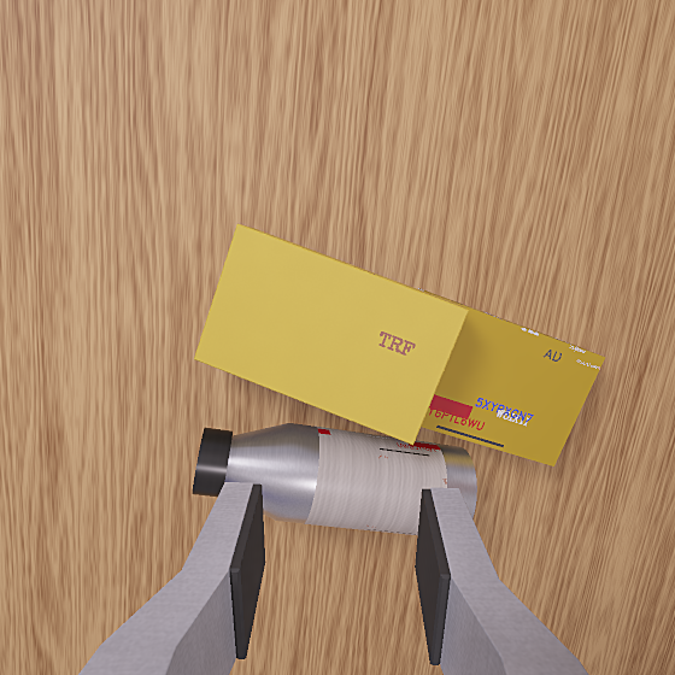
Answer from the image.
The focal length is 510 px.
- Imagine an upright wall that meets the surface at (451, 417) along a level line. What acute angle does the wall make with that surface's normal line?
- around 0°
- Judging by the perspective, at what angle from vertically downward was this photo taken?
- around 16°
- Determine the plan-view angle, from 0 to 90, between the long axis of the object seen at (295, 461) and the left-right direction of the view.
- around 12°
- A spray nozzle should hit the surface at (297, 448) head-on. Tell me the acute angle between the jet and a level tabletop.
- around 36°
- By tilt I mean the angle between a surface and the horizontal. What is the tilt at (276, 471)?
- around 32°
